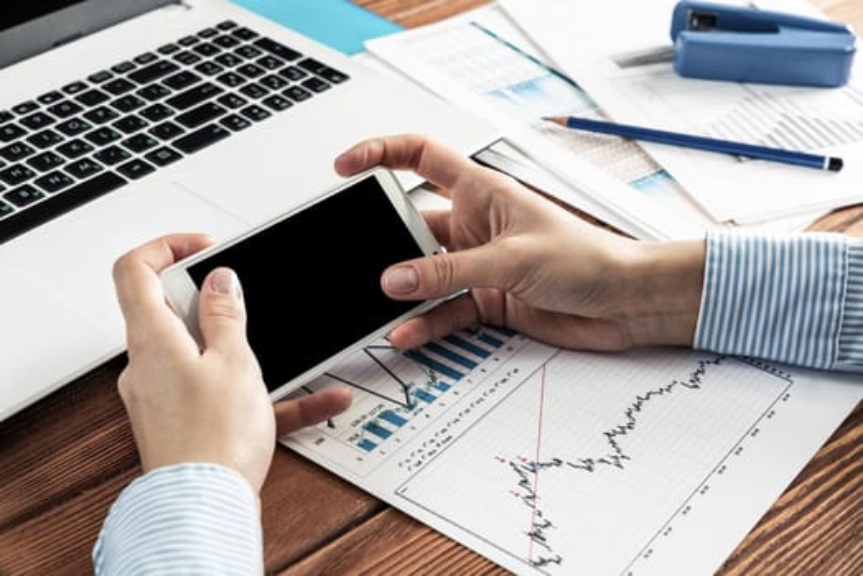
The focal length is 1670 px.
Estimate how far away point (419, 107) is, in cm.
101.2
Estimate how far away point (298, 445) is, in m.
0.805
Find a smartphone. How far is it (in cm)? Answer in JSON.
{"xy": [313, 277], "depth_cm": 82.3}
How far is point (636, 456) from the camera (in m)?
0.794
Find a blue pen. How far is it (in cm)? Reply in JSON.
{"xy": [702, 144], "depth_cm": 100.5}
